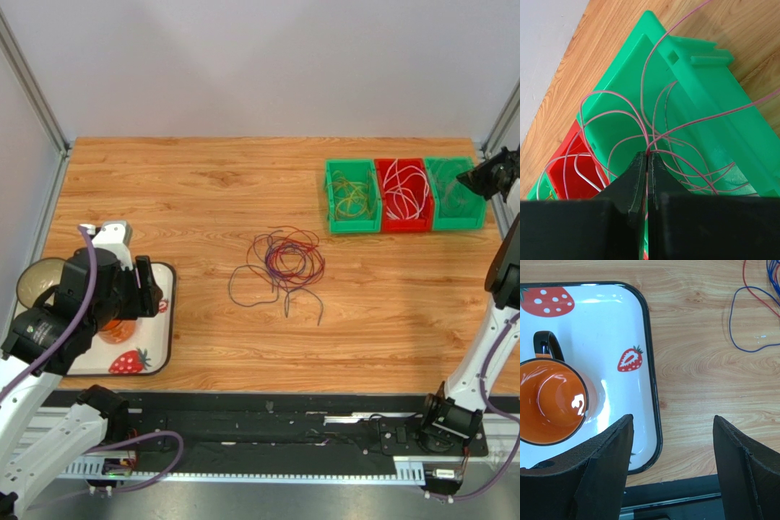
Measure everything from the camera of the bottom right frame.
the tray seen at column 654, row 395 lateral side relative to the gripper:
left
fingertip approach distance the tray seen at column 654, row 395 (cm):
12.8
